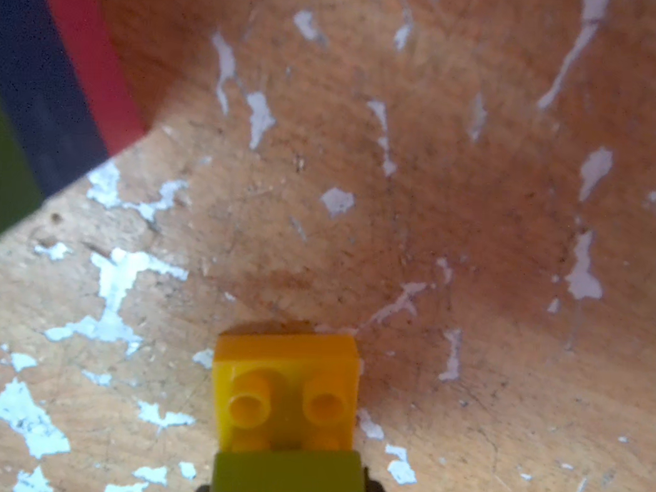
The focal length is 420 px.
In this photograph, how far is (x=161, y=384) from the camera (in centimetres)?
9.7

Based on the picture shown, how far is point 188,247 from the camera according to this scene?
0.280 feet

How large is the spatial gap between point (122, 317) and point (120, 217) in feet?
0.073

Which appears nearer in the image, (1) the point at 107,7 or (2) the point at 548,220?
(1) the point at 107,7

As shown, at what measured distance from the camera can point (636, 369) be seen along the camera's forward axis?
11.2cm

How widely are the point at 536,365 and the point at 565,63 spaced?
0.064 meters

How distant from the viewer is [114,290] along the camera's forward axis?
0.284 ft

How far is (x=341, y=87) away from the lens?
3.09 inches

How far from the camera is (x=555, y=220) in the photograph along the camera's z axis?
0.094m

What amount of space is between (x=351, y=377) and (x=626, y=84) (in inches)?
2.92

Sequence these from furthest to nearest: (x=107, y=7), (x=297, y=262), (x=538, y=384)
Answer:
(x=538, y=384)
(x=297, y=262)
(x=107, y=7)

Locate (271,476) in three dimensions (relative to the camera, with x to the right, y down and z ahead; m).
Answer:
(-0.012, 0.044, 0.084)

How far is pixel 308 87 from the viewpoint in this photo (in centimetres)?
7.8

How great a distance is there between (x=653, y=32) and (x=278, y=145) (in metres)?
0.069

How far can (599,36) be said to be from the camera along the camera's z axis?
0.081 meters

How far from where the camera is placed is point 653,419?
11.9 centimetres

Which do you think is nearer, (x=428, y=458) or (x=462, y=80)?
(x=462, y=80)

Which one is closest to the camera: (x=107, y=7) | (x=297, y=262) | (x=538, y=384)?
(x=107, y=7)

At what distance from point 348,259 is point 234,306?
0.027 metres

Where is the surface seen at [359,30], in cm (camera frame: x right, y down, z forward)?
(0.5, -3.5, 7.5)

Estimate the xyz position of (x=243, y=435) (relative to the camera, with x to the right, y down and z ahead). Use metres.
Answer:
(-0.019, 0.039, 0.089)

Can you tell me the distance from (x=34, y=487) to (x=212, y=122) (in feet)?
0.343

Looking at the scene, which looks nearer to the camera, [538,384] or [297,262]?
[297,262]
